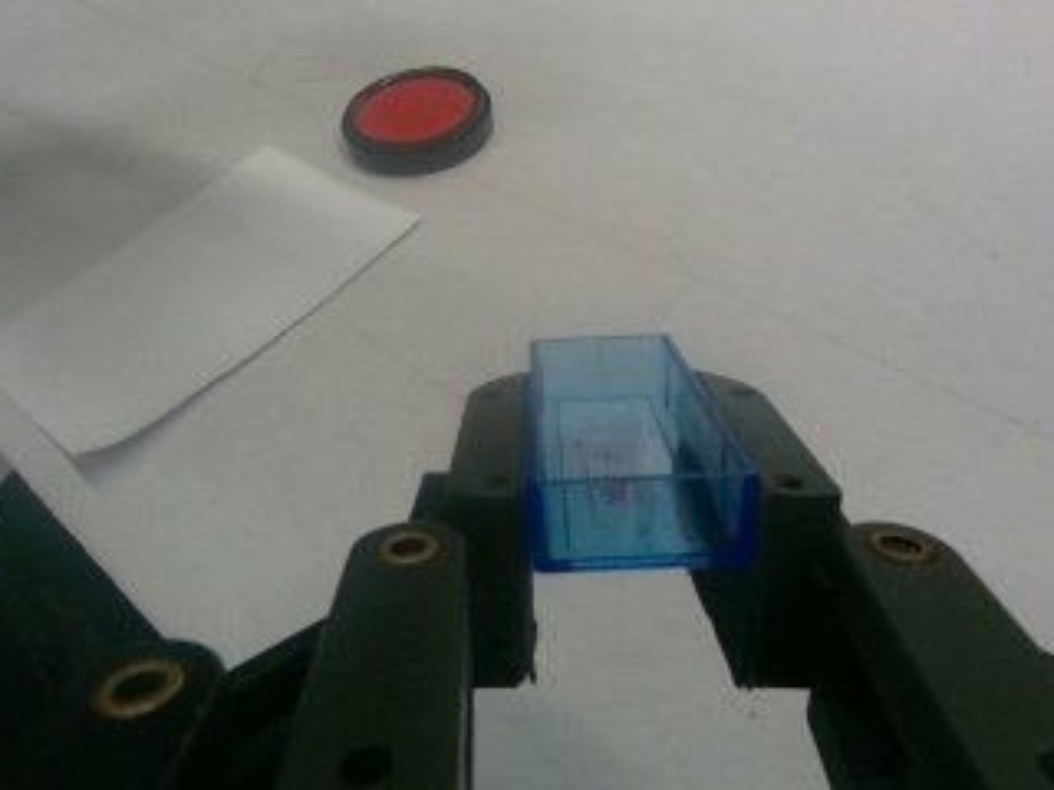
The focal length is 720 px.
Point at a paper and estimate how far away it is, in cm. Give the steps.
Location: (235, 268)
Opposite edges: (24, 410), (351, 188)
Size in pixels = √((351 - 24)² + (410 - 188)²) = 395 px
True size ≈ 15.0 cm
Distance from the camera = focal length · true size / size in pixels = 720 · 15.0 / 395 = 27.3 cm
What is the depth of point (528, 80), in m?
0.357
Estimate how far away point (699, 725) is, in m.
0.170
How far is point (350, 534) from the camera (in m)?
0.209
